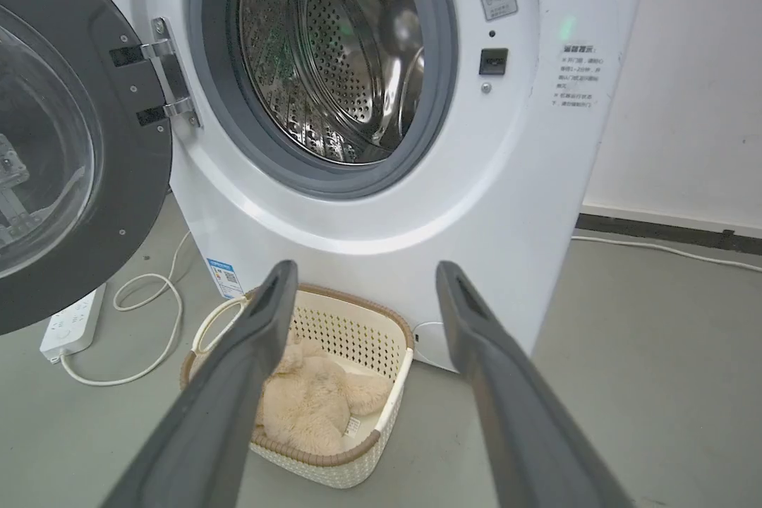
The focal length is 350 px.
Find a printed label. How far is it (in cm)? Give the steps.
Position in the image: (579, 76)
Edges: (558, 72), (599, 80)
Apparent span = sqrt((599 - 558)**2 + (80 - 72)**2) = 42 px
Actual span ~ 3.2 cm
Distance from the camera = focal length * actual span / apparent span = 350 * 3.2 / 42 = 26.7 cm
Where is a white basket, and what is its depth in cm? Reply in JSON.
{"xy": [363, 334], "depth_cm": 56.8}
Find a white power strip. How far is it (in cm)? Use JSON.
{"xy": [68, 337], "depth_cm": 72.1}
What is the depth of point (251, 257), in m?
0.618
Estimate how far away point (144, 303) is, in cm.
82.9
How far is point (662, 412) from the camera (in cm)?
50.3
